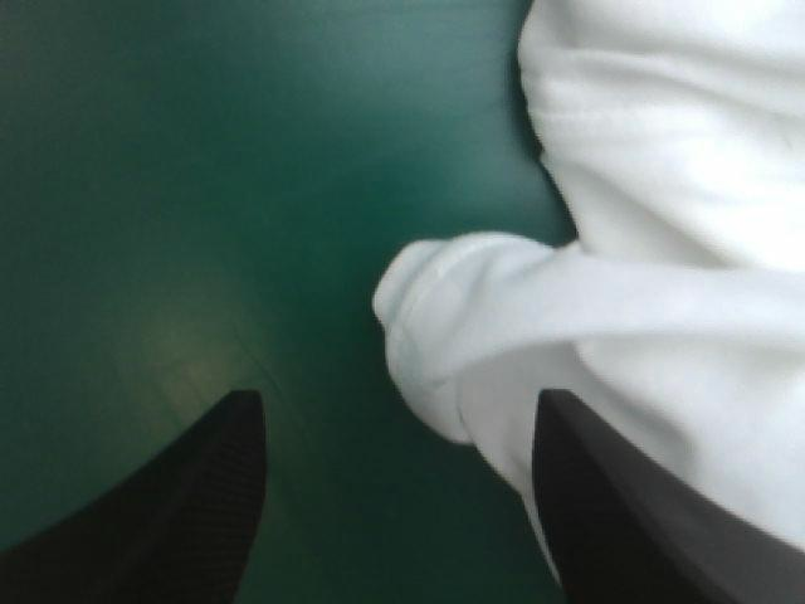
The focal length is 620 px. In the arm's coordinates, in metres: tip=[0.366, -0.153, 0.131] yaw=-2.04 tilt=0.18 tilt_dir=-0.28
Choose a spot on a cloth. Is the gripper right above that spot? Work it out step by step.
Cloth: pixel (667, 107)
Going straight down, the gripper lands at: (407, 382)
Error right in the picture: about 0.056 m
Error up in the picture: about 0.061 m
Picture right, in the arm's axes = (cos(yaw), sin(yaw)) = (cos(-2.04), sin(-2.04)) = (-0.452, -0.892)
Picture up, in the arm's axes = (-sin(yaw), cos(yaw)) = (0.892, -0.452)
Move = error right * picture right + error up * picture up = 0.056 * (-0.452, -0.892) + 0.061 * (0.892, -0.452) = (0.029, -0.078) m
Goal = tip + move = (0.366, -0.153) + (0.029, -0.078) = (0.395, -0.231) m
Length of the move = sqrt(0.029^2 + (-0.078)^2) = 0.083 m
Lined up (within 0.02 m)? 0.083 >= 0.02, so no
